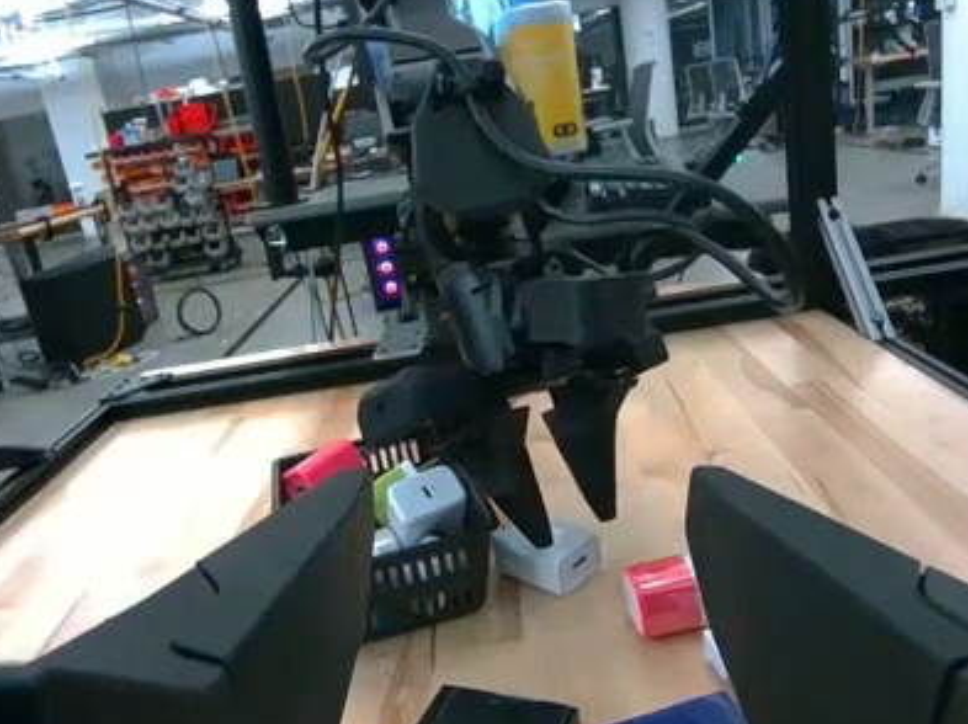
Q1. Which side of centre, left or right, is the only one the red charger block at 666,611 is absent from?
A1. left

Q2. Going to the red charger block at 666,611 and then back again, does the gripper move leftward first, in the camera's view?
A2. no

